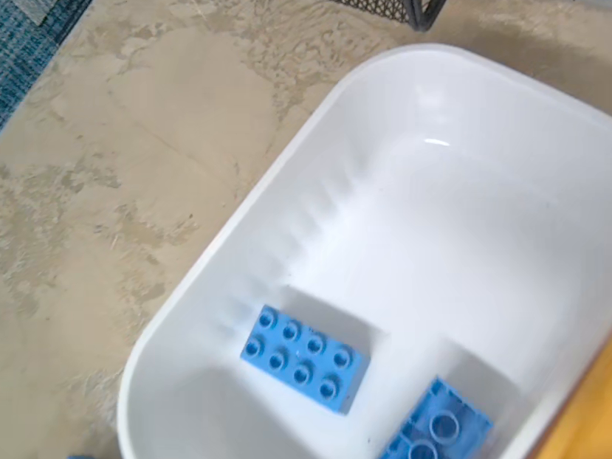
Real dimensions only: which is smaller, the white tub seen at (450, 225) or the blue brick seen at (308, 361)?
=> the blue brick
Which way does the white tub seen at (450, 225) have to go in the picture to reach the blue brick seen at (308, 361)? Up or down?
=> down
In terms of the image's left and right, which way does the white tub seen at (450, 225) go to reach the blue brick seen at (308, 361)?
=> left
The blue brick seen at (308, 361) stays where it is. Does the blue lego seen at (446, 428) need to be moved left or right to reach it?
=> left
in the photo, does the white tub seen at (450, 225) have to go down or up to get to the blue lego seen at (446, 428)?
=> down
